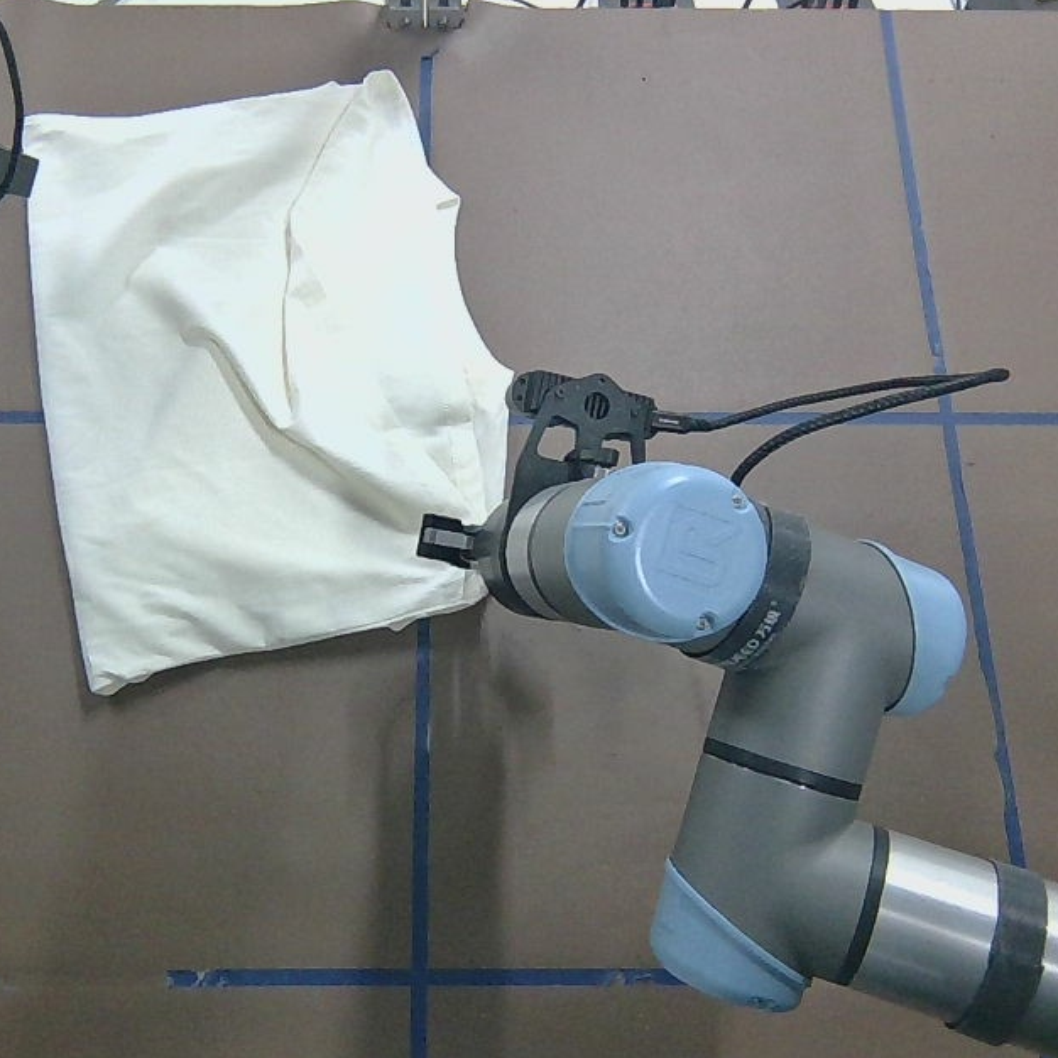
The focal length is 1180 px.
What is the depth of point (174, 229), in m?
0.936
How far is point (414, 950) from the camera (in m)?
0.761
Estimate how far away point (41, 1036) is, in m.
0.739
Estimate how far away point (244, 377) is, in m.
0.893
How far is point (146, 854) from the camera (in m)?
0.786
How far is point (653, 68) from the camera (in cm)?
102.2
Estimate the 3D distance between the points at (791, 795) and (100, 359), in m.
0.609
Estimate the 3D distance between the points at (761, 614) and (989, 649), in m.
0.397
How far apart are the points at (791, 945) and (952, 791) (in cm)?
32.7
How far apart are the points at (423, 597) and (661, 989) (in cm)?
30.1
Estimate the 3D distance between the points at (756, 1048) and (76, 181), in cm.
81.0
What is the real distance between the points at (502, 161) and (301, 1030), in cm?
68.6
